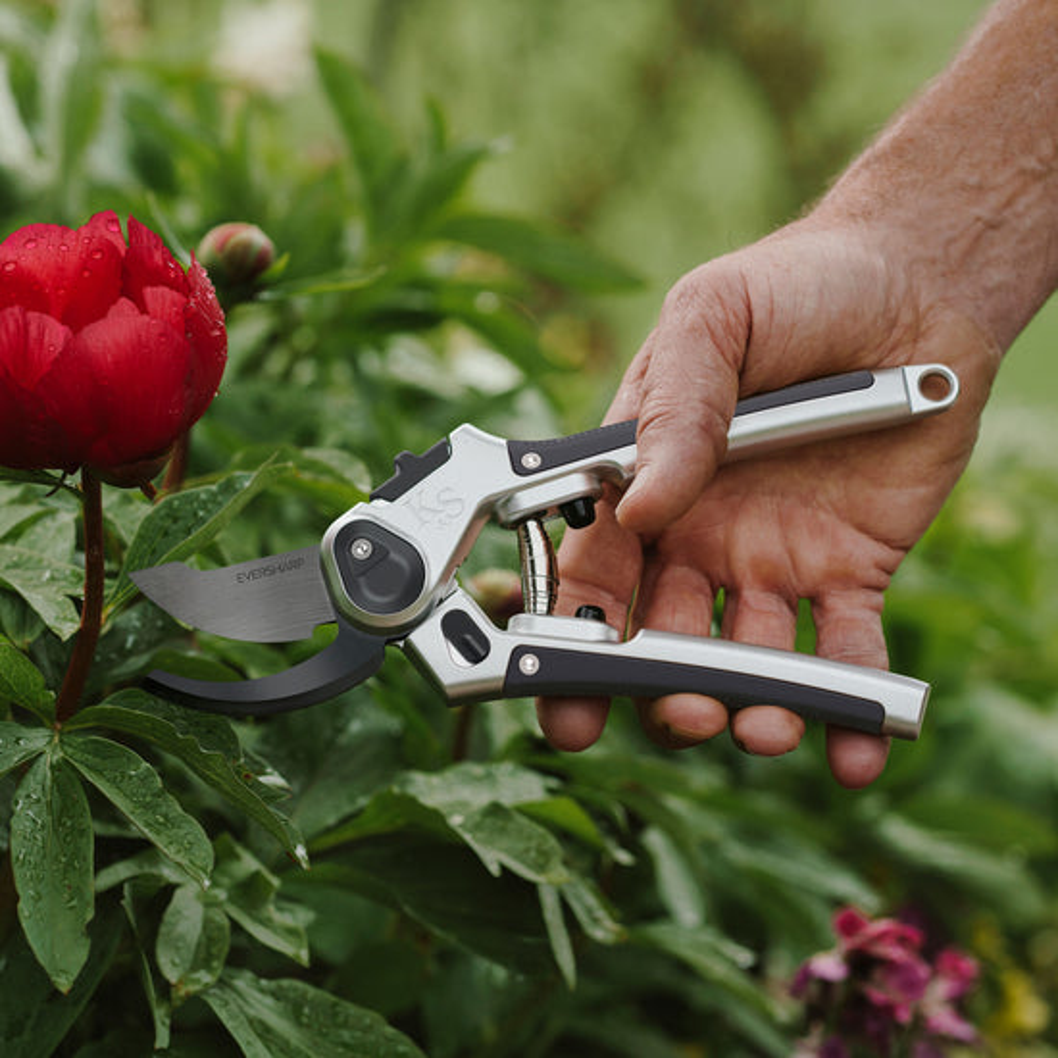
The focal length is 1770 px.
How wide is the silver metal handle seen at 651,668 from the gripper's point of view? In inches, please. Leave out the unit. Answer: 0.6
I'd like the real length of the pruning shears, please. In inches, please. Leave out the unit. Answer: 8.3
How wide does the hand have to open to take the pruning shears? In inches, please. Leave out the unit. Answer: 2.6
